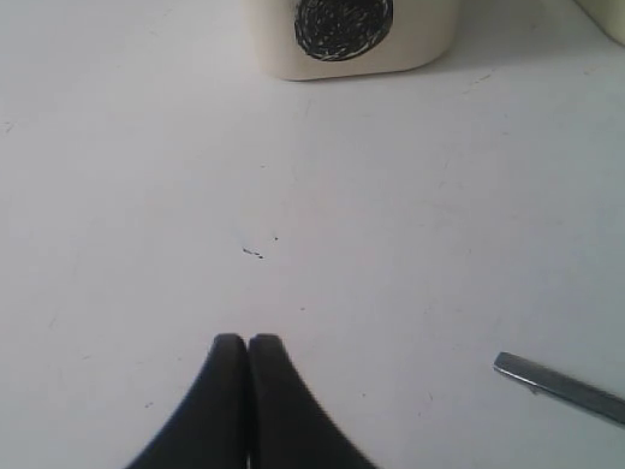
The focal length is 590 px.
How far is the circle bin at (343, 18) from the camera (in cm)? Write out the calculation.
Physical span: about 12.9 cm
Opposite edges: (246, 19), (456, 19)
Span in pixels = 456 - 246 = 210 px
Depth = focal length * physical span / span in pixels = 590 * 12.9 / 210 = 36.2 cm
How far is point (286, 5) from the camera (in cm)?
35.0
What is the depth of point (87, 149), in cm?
39.7
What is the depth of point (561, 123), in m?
0.339
